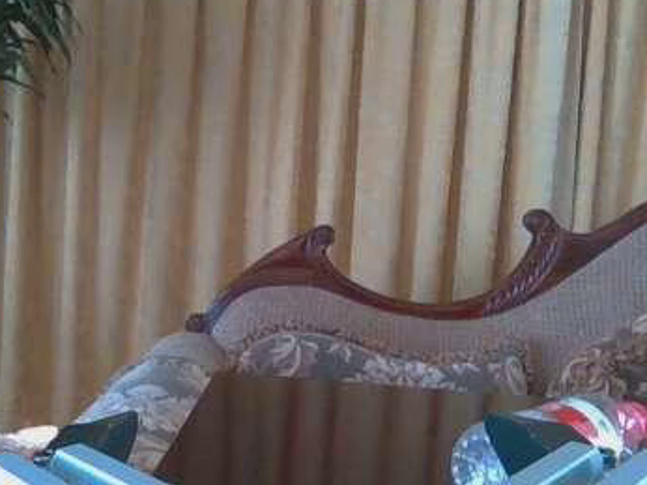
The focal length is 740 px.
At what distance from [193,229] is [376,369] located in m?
1.007

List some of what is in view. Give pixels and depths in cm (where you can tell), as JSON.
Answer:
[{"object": "tabletop", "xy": [328, 433], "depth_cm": 60.0}, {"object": "bottle", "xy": [580, 424]}]

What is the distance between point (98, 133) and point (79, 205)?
0.245 m

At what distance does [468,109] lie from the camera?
2391mm

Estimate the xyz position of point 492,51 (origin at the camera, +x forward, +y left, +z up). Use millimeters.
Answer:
(2366, -532, 603)

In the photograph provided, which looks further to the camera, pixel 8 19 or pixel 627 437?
pixel 8 19

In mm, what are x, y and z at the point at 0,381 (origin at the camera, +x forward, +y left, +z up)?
(2399, 1089, -467)

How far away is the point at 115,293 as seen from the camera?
2.459 meters

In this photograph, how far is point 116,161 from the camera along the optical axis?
241.6 cm

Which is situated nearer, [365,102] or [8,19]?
[8,19]

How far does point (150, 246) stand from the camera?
245.7cm

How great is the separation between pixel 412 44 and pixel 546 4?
43.0 centimetres

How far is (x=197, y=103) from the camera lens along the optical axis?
2.407 metres

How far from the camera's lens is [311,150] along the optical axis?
7.968 ft

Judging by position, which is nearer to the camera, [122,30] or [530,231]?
[530,231]

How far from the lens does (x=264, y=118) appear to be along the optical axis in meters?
2.416

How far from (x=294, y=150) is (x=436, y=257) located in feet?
1.915

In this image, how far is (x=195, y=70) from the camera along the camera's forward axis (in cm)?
239.7
